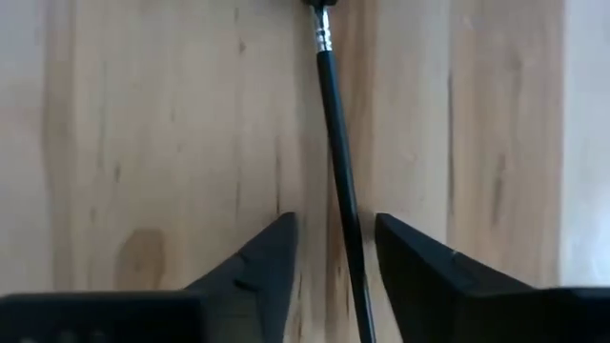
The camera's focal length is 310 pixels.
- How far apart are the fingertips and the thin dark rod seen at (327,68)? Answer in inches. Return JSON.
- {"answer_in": 2.1}
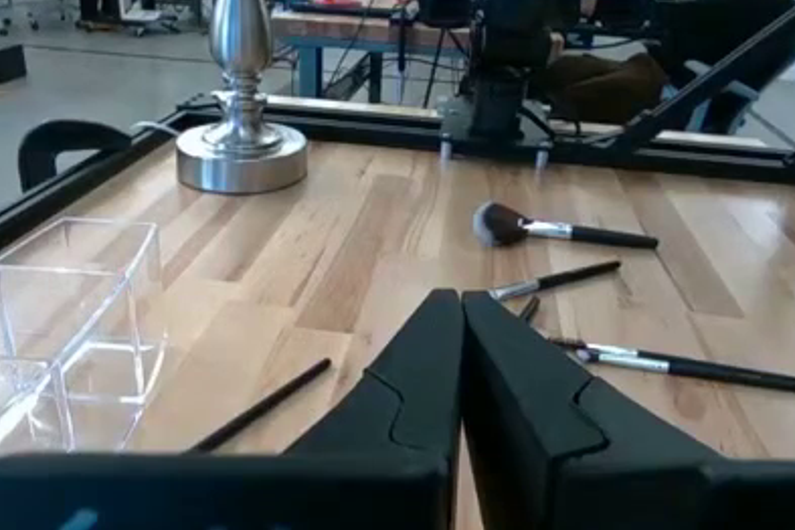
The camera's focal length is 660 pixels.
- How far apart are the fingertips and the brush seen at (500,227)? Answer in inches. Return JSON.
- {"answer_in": 17.4}
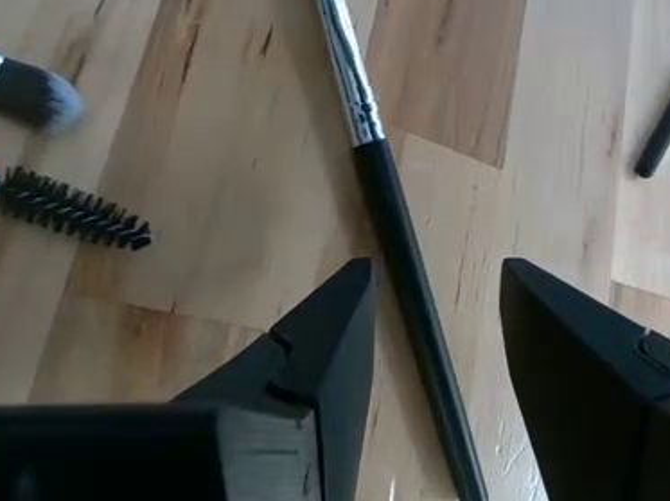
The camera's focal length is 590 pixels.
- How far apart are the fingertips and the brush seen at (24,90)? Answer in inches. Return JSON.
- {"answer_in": 3.1}
